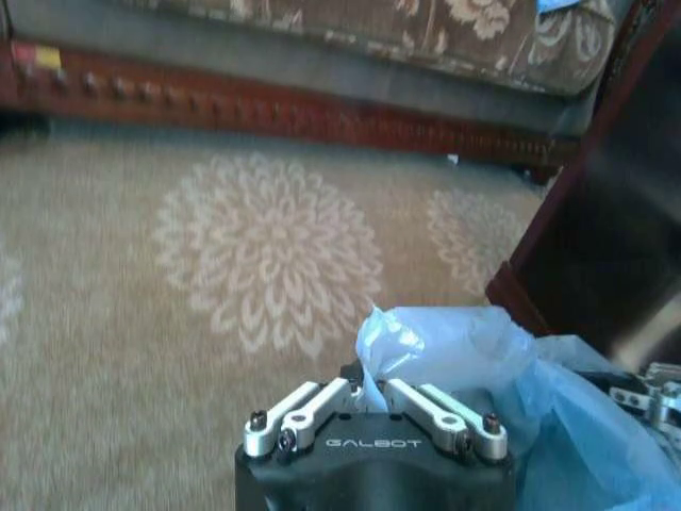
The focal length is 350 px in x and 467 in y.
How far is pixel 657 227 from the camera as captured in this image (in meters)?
0.55

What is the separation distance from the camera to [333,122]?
791 millimetres

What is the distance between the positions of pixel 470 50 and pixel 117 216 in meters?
0.73

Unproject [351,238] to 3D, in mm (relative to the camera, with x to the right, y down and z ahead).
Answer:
(13, -34, 761)

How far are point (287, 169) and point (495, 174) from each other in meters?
0.79

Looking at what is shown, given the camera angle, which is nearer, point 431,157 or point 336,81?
point 336,81

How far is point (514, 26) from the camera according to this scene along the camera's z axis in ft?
2.52

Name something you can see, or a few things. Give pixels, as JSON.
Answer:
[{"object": "crinkled garbage bag", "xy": [468, 351]}]

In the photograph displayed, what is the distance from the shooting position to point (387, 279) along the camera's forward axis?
72.0 cm

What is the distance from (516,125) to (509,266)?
0.48 meters

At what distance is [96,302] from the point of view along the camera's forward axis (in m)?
0.49

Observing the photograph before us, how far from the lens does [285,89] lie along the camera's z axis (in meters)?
0.72

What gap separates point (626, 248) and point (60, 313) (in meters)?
0.87

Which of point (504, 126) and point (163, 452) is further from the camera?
point (504, 126)

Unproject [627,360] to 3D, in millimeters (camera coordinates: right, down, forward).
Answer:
(476, 128, 581)

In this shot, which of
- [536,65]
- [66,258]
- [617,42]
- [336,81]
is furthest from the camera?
[617,42]

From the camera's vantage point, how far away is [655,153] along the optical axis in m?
0.54

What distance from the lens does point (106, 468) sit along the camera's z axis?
38.1 centimetres
